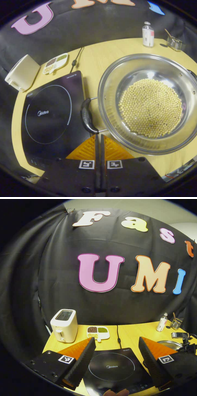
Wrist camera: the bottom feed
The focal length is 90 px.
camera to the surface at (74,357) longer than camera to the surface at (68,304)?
nope

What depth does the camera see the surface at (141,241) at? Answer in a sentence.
The surface at (141,241) is at a depth of 0.46 m.

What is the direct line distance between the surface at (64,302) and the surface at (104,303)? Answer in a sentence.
Taking depth into account, the surface at (64,302) and the surface at (104,303) are 0.31 m apart.

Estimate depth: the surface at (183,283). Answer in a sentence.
In this image, the depth of the surface at (183,283) is roughly 0.55 m.

